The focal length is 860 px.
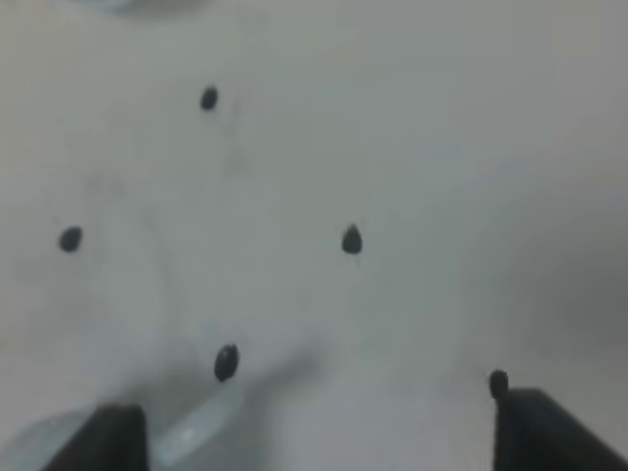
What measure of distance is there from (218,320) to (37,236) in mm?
81

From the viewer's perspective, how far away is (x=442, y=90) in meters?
0.375

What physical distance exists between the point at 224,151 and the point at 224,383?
0.096 metres

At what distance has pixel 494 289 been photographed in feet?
1.184

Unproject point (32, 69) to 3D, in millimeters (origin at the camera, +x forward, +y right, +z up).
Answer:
(360, -118, 70)

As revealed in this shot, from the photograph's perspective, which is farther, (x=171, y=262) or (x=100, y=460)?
(x=171, y=262)

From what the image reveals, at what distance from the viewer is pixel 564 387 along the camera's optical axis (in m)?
0.356

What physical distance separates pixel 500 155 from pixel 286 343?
0.396 ft

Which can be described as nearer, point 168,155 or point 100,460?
point 100,460

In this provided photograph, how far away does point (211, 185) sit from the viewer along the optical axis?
0.358m

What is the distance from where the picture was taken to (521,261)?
36.4 centimetres

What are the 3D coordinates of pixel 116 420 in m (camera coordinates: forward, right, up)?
(0.109, -0.025, -0.023)

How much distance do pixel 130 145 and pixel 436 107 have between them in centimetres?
13.1

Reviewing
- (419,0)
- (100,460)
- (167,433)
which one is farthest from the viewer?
(419,0)

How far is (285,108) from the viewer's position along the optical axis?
1.204 feet

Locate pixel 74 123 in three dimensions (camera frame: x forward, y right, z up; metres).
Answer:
(0.358, -0.100, 0.047)

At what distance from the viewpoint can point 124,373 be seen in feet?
1.125

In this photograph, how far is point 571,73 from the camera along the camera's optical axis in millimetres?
381

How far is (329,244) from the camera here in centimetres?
35.8

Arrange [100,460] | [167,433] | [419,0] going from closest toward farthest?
[100,460], [167,433], [419,0]

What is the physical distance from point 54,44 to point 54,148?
45 mm

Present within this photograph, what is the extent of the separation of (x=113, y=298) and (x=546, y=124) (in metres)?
0.196
